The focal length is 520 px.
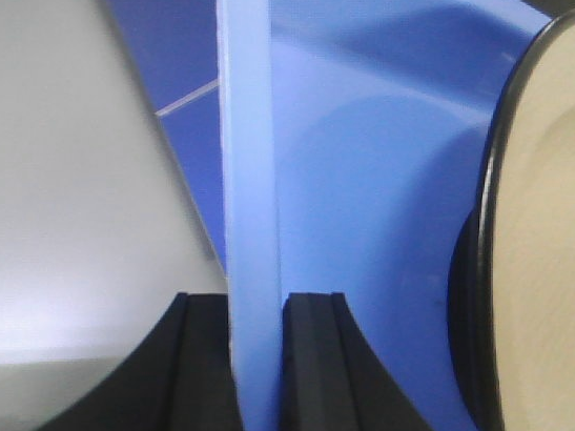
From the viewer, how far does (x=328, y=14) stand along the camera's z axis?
0.18 metres

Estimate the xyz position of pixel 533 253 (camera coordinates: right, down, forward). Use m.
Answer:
(0.089, 0.014, 0.196)

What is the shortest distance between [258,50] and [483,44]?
0.414ft

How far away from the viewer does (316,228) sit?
184mm

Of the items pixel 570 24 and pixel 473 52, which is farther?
pixel 473 52

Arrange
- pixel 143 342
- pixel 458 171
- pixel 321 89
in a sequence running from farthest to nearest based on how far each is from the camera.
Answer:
pixel 458 171 > pixel 321 89 > pixel 143 342

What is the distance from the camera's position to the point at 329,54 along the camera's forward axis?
7.68 inches

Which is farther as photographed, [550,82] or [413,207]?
[413,207]

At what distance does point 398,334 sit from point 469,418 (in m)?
0.04

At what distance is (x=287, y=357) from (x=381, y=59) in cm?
14.8

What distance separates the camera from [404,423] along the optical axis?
0.244ft

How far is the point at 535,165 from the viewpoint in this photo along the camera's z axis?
0.19 meters

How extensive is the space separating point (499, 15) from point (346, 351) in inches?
6.44

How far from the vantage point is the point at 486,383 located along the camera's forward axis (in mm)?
119

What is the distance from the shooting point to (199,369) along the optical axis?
8.7cm

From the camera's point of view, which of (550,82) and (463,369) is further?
(463,369)

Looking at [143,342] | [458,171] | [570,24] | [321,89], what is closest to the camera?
[143,342]

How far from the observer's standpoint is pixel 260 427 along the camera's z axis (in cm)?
10.0

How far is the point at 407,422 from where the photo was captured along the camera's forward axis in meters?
0.07

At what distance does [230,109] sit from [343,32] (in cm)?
9.3

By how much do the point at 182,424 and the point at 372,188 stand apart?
0.457ft

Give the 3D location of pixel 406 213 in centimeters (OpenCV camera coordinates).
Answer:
(4.6, -0.1, 20.7)

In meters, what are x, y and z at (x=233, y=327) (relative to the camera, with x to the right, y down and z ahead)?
(-0.010, 0.021, 0.100)
